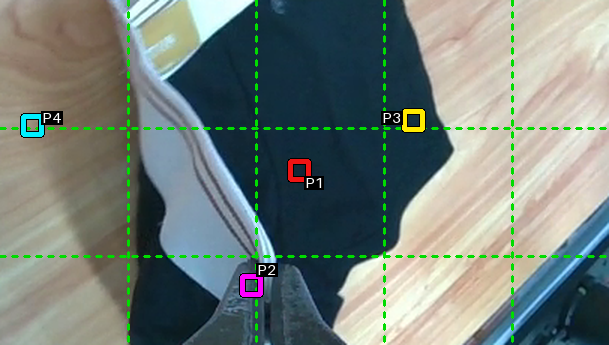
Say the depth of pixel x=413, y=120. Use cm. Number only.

39

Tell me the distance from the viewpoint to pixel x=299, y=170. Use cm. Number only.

34

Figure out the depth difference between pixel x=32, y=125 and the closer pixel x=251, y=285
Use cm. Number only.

13

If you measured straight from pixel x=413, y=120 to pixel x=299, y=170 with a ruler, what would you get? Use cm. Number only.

9

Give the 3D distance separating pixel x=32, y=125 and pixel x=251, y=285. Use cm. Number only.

17

